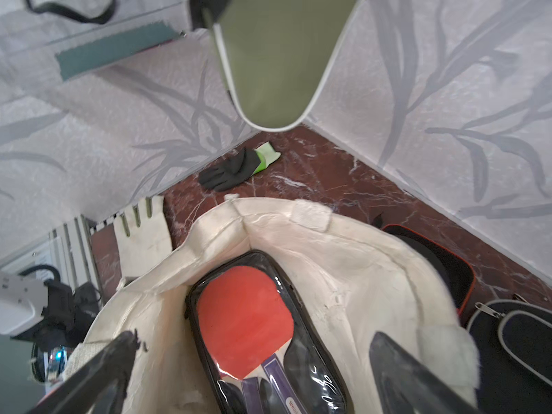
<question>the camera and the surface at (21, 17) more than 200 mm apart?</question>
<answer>Yes.</answer>
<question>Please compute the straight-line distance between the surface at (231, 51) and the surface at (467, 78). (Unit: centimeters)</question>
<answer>Approx. 44.5 cm.</answer>
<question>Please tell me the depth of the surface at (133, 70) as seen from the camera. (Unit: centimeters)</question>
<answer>Approx. 50.6 cm.</answer>
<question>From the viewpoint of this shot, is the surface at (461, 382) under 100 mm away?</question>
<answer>No.</answer>
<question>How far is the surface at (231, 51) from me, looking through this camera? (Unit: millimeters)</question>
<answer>Approx. 201 mm.</answer>
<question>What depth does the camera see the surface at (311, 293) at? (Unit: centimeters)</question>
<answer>Approx. 40.6 cm.</answer>
